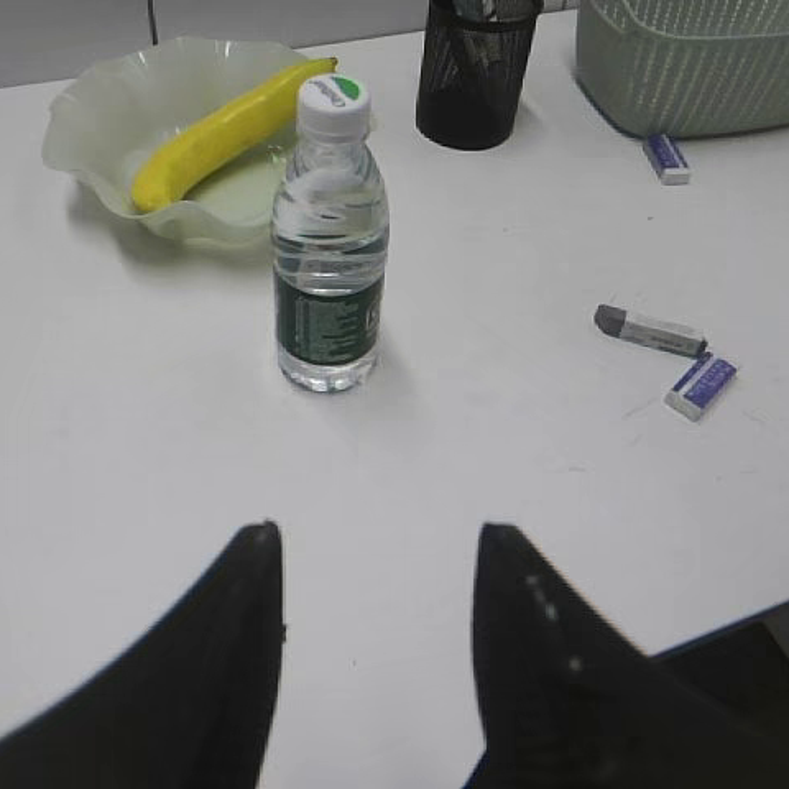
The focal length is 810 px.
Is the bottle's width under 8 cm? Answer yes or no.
Yes.
